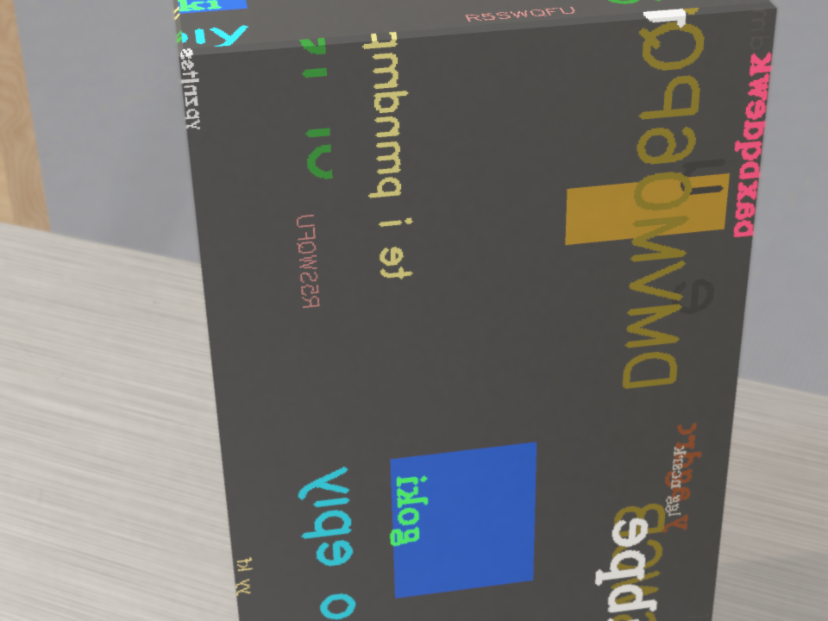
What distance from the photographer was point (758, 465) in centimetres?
41.3

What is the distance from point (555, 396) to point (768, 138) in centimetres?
249.7

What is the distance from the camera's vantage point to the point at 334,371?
252mm

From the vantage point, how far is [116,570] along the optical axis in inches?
14.99

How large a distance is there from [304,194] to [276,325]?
0.024 meters

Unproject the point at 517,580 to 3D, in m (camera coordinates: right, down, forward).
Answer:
(0.019, 0.051, 0.282)

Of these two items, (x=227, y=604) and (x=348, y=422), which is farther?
(x=227, y=604)

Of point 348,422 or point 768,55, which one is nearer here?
point 768,55

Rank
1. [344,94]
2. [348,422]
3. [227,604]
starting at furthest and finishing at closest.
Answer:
[227,604] > [348,422] > [344,94]

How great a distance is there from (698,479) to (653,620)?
3.4cm

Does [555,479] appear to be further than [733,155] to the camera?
Yes

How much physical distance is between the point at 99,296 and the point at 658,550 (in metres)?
0.267

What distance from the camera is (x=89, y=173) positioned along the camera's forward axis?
259.9 centimetres

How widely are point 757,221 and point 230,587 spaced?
2.119m

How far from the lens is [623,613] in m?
0.291

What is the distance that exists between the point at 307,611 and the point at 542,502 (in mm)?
48

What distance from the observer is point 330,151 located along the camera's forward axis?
0.231 m

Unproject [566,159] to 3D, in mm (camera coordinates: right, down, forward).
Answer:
(24, -24, 239)

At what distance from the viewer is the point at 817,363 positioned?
6.698 feet

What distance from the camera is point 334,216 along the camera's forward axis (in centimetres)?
23.7

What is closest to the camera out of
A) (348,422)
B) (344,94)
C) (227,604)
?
(344,94)

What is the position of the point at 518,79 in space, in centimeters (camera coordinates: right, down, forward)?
(1.6, -3.5, 23.1)

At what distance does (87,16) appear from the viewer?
3.276 meters
